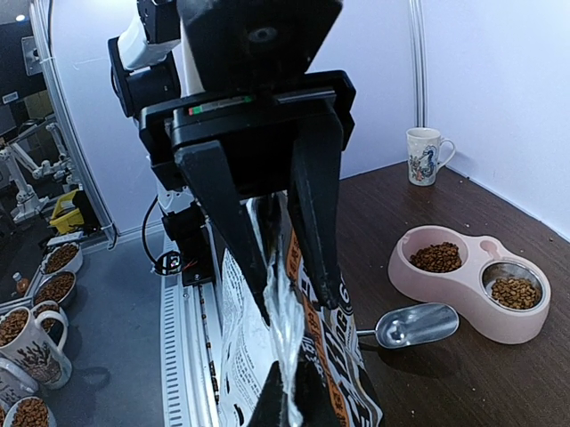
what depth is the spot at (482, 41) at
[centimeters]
I'd estimate 57.4 cm.
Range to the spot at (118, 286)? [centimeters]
About 58.9 cm.
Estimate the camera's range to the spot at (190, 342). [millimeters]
About 450 mm from the camera.
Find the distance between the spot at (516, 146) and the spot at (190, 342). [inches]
That's roughly 32.6 in.
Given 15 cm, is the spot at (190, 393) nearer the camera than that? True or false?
false
